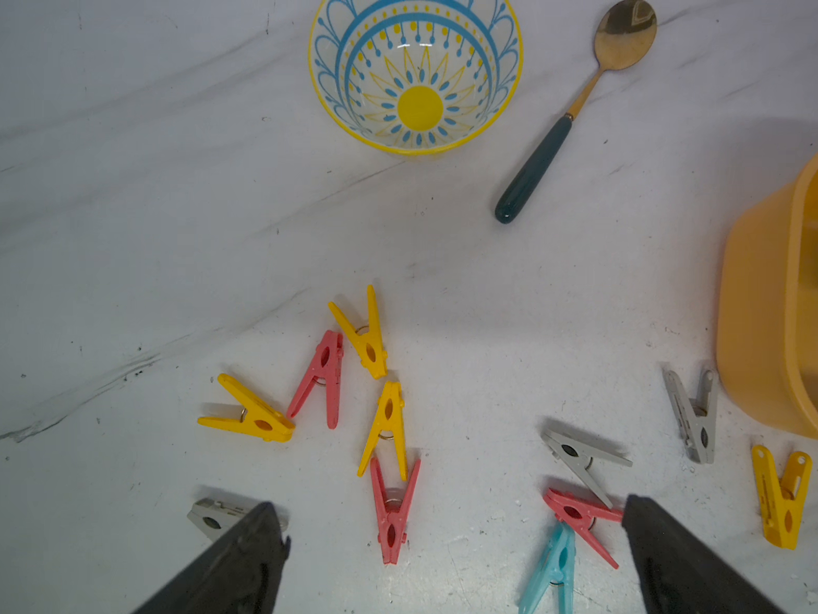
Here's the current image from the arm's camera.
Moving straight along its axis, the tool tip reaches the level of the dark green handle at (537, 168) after 7 inches.
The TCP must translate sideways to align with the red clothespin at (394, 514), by 1 inch to the left.
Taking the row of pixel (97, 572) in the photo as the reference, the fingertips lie above it.
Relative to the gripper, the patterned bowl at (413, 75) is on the left.
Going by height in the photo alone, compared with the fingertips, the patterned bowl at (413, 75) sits higher.
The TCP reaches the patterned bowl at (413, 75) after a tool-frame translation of 1 inch left, 5 inches up and 9 inches forward.
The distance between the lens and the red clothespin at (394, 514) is 8 inches.
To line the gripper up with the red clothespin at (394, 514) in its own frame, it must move 4 inches down.
